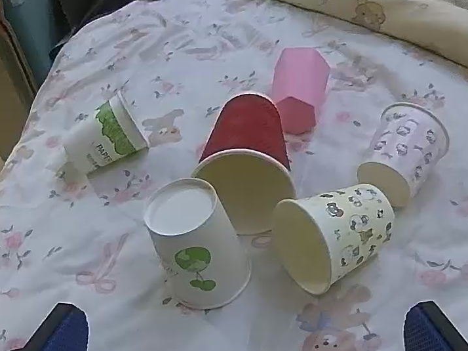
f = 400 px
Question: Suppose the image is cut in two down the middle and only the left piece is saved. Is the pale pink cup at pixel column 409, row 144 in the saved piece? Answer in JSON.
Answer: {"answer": "no"}

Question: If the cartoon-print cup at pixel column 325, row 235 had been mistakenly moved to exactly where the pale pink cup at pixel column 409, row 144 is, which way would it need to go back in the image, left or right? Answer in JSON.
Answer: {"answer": "left"}

